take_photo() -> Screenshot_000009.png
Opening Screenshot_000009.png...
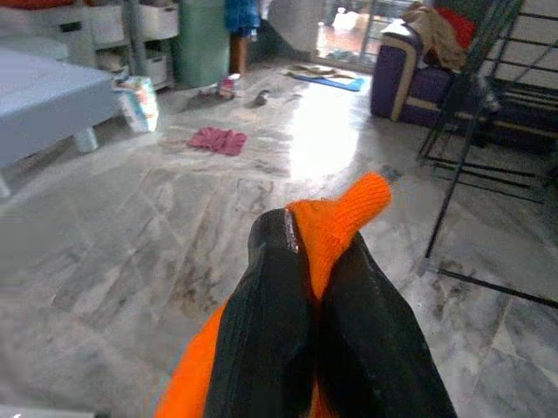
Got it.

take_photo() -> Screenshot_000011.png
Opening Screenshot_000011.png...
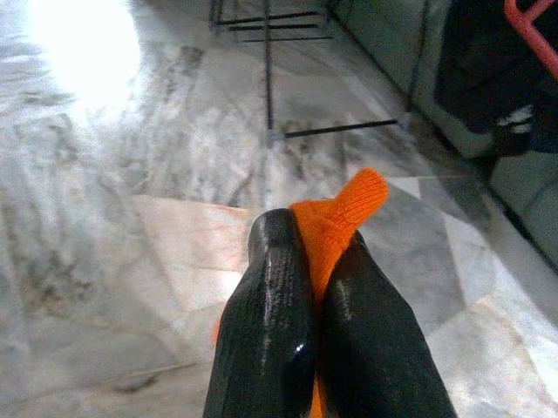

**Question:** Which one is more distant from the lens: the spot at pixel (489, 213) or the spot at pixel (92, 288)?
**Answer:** The spot at pixel (489, 213), by depth.

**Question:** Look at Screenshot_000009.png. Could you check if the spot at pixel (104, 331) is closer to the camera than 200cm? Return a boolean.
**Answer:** True

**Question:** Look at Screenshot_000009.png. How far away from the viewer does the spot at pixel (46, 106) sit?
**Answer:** About 34.7cm from the camera.

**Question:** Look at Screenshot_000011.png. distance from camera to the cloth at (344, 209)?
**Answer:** Maybe 7.1cm.

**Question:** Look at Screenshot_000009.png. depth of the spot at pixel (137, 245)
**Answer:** It's roughly 115.4cm from the lens.

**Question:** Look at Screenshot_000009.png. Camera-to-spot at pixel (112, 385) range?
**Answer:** Roughly 82.1cm from the viewpoint.

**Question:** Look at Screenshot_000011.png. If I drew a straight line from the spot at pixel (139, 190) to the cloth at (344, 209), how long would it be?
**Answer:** Around 103.5cm, point to point.

